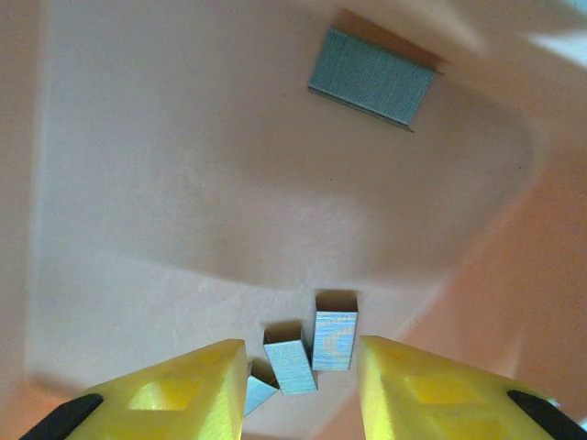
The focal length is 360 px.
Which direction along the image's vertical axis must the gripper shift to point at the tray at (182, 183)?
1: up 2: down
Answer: 1: up
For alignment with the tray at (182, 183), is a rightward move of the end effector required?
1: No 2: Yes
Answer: 1: No
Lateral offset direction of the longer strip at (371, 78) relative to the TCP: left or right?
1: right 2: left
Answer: 1: right
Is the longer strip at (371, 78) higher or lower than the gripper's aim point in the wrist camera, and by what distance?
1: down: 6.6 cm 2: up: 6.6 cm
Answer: 2: up: 6.6 cm
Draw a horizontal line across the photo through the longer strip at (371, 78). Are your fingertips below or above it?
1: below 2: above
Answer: 1: below
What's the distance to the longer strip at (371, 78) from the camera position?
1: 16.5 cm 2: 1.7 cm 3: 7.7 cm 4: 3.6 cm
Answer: 3: 7.7 cm
